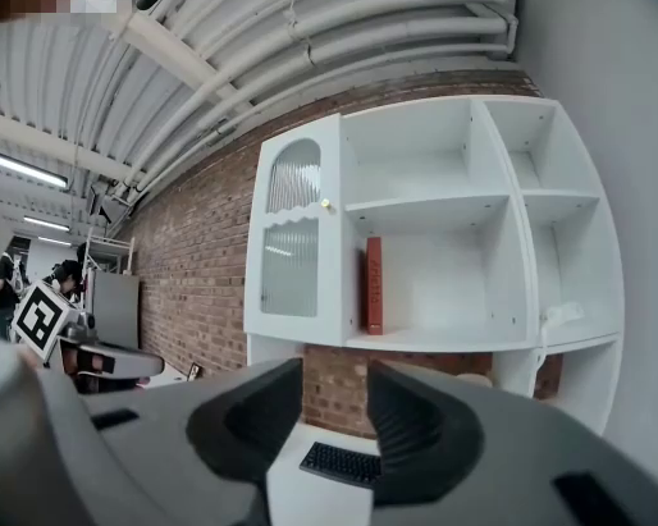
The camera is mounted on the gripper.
camera range to the spot at pixel x=342, y=429 ... 64.8 centimetres
the book at x=373, y=283 range from camera ... 47.2 centimetres
deeper of the spot at pixel x=173, y=199 and the spot at pixel x=401, y=380 ... the spot at pixel x=173, y=199
distance camera to the spot at pixel x=199, y=213 ... 131.2 centimetres
camera range to the spot at pixel x=401, y=374 ... 7.6 centimetres
closest between the spot at pixel x=237, y=149 and the spot at pixel x=309, y=190 ... the spot at pixel x=309, y=190
